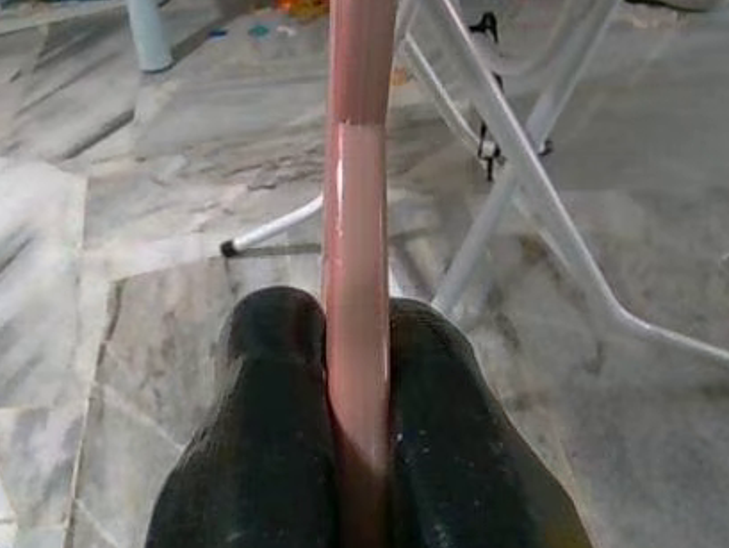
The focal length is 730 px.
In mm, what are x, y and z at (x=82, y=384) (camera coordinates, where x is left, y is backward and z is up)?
(440, -1087, -173)

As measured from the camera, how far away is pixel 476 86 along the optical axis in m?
0.65

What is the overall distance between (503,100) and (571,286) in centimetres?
54.3

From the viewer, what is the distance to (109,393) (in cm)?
107.1

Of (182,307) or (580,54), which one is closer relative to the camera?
(580,54)

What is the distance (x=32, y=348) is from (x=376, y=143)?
47.50 inches

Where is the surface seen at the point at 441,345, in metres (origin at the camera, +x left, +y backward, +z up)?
(-0.008, -0.077, -0.008)

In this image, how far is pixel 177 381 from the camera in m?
1.08

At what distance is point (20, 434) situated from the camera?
1.02m

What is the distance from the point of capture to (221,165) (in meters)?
1.49

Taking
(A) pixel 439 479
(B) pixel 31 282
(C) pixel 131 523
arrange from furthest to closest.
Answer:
(B) pixel 31 282 → (C) pixel 131 523 → (A) pixel 439 479

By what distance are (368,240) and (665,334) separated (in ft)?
3.10

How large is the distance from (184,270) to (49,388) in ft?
1.01

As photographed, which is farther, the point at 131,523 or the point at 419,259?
the point at 419,259

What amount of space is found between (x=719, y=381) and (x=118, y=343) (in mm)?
881

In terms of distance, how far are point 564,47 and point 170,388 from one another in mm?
715

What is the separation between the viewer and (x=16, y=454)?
3.287ft

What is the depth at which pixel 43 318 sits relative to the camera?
120.1 cm

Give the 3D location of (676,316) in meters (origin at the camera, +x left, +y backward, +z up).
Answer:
(-0.446, -1.088, -0.063)

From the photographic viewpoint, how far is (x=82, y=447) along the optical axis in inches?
39.43

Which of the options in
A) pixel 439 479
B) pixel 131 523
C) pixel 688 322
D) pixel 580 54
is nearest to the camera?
pixel 439 479

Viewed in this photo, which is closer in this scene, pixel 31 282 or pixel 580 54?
pixel 580 54

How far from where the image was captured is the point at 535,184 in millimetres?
752
